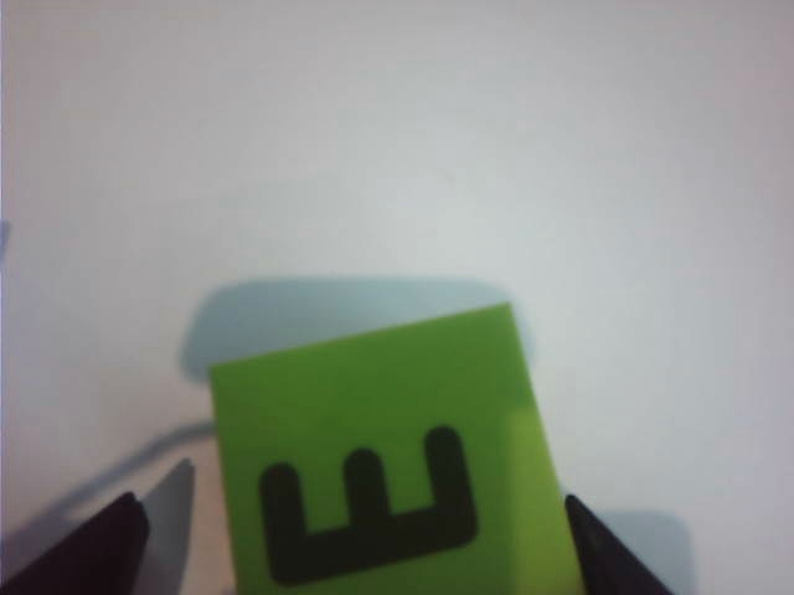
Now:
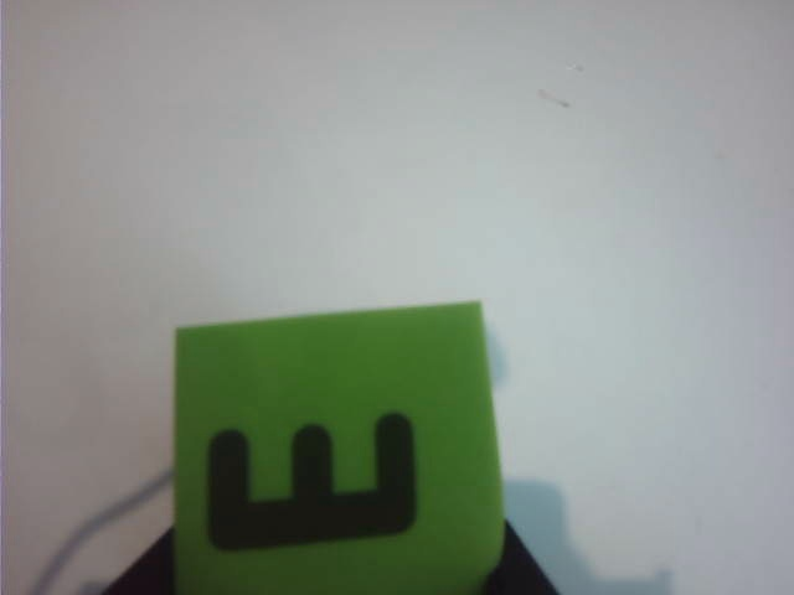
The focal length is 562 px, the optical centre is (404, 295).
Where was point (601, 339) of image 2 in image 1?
[228, 143]
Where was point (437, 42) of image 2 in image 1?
out of view
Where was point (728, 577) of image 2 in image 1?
hidden
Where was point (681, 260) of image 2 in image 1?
[342, 36]
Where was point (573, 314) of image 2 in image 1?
[191, 115]
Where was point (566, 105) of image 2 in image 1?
out of view
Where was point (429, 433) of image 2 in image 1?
moved
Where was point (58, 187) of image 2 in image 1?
out of view
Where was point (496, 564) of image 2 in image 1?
on the gripper
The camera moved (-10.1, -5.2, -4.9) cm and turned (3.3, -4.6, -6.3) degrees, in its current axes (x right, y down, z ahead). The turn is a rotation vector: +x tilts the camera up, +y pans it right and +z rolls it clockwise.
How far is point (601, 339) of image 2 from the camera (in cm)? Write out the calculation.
In image 1: (228, 143)
Lens distortion: small
Without the rotation = (228, 143) rotated by (-3.3, 4.6, 6.3) degrees = (294, 165)
Disparity in x = 294 - 601 = -307 px
Pixels from centre = 294 - 404 = -110 px
Depth = (focal length * move right - pixels from centre * move ahead) / disparity = (562 * (-10.1) - (-110) * (-4.9)) / (-307) = (-5676.2 - 539) / (-307) = -6215.2 / (-307) = 20.2 cm
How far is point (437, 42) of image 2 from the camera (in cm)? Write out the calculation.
In image 1: out of view, so can't triangulate
Depth: about 24.0 cm
